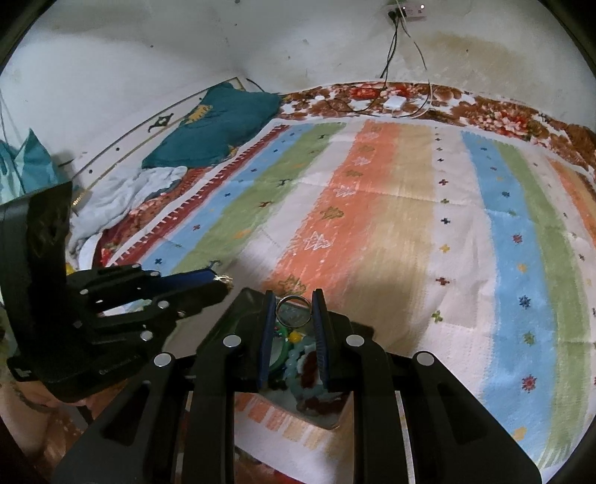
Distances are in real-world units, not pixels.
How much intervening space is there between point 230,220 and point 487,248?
46.0 centimetres

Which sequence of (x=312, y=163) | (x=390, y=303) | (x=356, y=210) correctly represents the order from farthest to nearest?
(x=312, y=163), (x=356, y=210), (x=390, y=303)

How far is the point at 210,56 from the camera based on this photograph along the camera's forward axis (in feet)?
2.879

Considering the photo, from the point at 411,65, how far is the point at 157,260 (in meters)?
1.160

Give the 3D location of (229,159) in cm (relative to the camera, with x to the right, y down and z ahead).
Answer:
(-22.2, -27.8, 69.4)

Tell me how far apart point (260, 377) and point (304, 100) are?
43.83 inches

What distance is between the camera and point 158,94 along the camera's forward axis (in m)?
0.738

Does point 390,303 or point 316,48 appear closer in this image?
point 390,303

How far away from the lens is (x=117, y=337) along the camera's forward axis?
0.084 m

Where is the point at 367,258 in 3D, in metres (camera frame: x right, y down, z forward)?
(0.097, 0.020, 0.304)

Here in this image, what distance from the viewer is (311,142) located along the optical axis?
628mm

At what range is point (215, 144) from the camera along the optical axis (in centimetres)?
69.3

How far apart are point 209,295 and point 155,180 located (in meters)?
0.730

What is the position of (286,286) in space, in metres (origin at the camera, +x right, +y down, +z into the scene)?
(-0.014, 0.057, 0.305)

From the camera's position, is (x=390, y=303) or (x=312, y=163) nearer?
(x=390, y=303)

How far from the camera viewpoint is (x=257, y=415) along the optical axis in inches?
7.30

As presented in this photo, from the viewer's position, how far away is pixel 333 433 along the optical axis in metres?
0.159

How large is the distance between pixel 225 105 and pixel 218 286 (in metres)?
1.006

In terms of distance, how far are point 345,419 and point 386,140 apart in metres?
0.618

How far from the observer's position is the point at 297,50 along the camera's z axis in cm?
85.3

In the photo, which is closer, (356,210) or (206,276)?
(206,276)

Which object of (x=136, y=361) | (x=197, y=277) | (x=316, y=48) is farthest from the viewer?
(x=316, y=48)

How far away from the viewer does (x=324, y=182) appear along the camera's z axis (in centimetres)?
46.2
